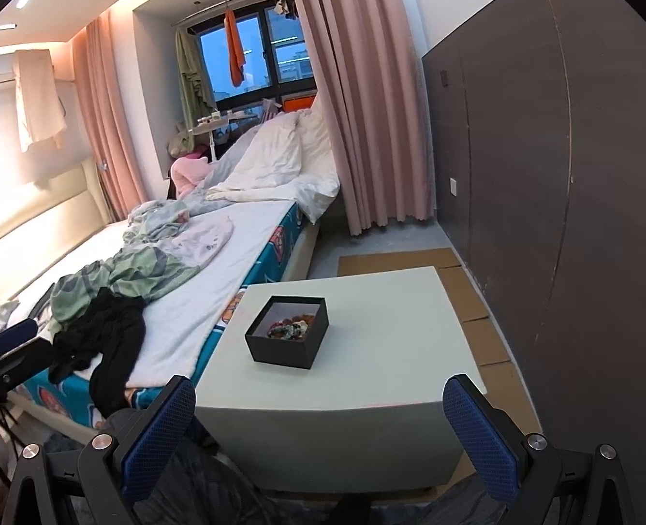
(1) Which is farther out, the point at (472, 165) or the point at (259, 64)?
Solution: the point at (259, 64)
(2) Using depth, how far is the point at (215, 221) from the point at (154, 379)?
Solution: 3.2 ft
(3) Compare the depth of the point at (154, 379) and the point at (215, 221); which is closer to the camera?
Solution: the point at (154, 379)
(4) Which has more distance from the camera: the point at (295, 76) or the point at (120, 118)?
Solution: the point at (295, 76)
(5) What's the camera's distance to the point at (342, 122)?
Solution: 5.5 ft
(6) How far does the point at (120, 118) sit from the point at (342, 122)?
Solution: 6.0 ft
